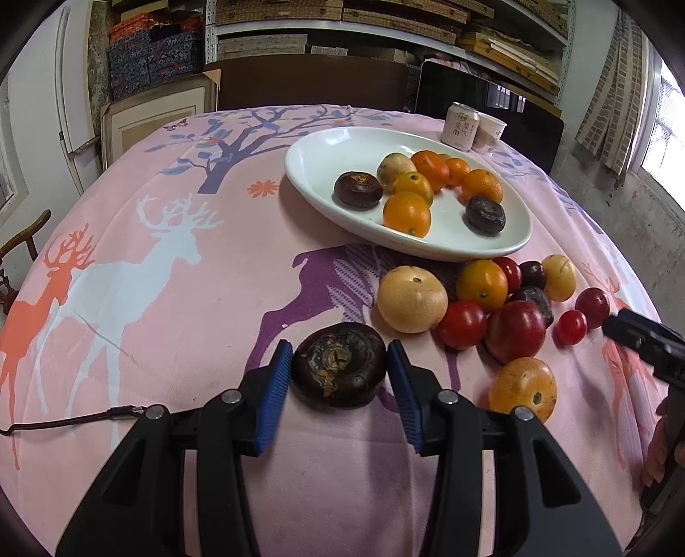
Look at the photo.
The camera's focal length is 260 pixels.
Q: When you look at this photo, can you tell me which of the two, the spot at pixel [457, 113] or the spot at pixel [334, 505], is positioned farther away from the camera that took it?
Options: the spot at pixel [457, 113] | the spot at pixel [334, 505]
A: the spot at pixel [457, 113]
Q: Estimate how far from the lens the spot at pixel [253, 384] is.
Options: 4.5 centimeters | 2.4 centimeters | 8.7 centimeters | 16.5 centimeters
A: 8.7 centimeters
Q: If I'm looking through this camera, how far away is the spot at pixel [549, 173]?
Options: 64.7 centimeters | 196.0 centimeters | 112.6 centimeters | 341.1 centimeters
A: 112.6 centimeters
Q: Range to the spot at pixel [494, 228]?
Options: 38.6 centimeters | 72.1 centimeters | 20.7 centimeters
A: 20.7 centimeters
Q: How far are the spot at pixel [334, 505] and the spot at pixel [549, 173] from each other?
Options: 322.9 centimeters | 182.5 centimeters
A: 182.5 centimeters
